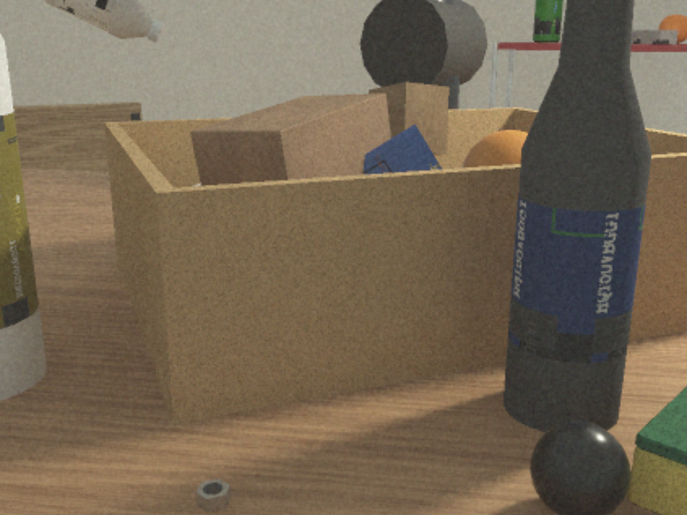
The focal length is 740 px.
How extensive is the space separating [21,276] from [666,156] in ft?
1.26

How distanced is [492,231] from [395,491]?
164 mm

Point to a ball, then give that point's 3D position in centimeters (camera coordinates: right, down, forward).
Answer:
[580, 471], at (9.2, 8.3, 28.6)

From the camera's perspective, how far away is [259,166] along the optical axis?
16.91 inches

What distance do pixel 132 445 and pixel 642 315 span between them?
325 millimetres

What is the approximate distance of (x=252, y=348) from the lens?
0.39 m

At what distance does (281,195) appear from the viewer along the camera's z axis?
369mm

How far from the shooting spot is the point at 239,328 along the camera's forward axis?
1.248ft

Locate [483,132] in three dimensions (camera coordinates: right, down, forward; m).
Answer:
(0.138, -0.124, 0.736)

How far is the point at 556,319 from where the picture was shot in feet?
1.16

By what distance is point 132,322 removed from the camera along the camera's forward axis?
0.52 meters

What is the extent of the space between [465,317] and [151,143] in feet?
1.07

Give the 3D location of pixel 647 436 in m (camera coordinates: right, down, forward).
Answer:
(0.126, 0.074, 0.305)

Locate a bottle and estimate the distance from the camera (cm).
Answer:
(580, 207), 33.6 cm

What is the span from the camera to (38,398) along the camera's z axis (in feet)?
1.34

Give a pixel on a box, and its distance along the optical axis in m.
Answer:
[293, 140], 0.422 m

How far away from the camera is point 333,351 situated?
404mm
